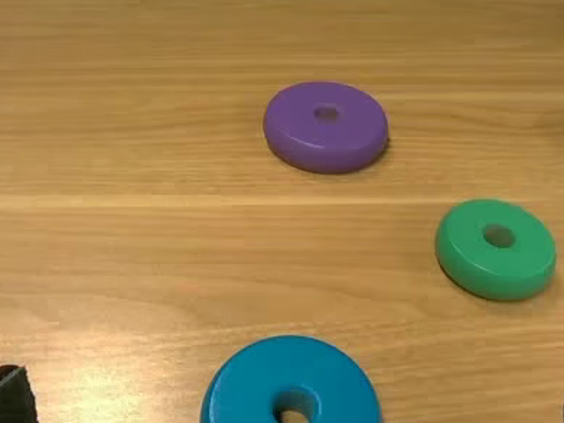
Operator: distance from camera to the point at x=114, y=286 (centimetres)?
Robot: The camera is 26.5 cm from the point at x=114, y=286.
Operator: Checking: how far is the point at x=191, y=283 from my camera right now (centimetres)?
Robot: About 26.8 cm from the camera.
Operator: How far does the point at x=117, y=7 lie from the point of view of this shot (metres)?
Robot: Looks like 0.479 m.
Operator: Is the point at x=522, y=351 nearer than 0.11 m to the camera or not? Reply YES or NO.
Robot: NO
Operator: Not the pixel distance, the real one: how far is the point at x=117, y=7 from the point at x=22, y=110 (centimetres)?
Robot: That's roughly 16.0 cm.
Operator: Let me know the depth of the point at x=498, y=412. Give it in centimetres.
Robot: 22.6 cm.
